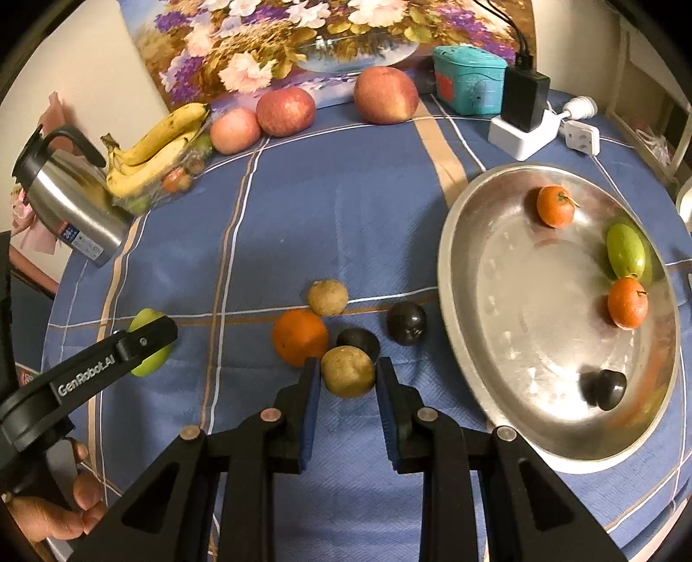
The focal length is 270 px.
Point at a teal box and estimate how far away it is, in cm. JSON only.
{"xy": [469, 96], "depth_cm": 22.5}
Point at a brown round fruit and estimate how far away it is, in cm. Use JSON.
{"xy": [347, 367], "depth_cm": 11.5}
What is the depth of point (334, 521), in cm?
12.4
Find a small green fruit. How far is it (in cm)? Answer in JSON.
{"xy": [145, 314], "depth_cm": 15.4}
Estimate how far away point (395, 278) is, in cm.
18.3
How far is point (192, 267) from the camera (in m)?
0.238
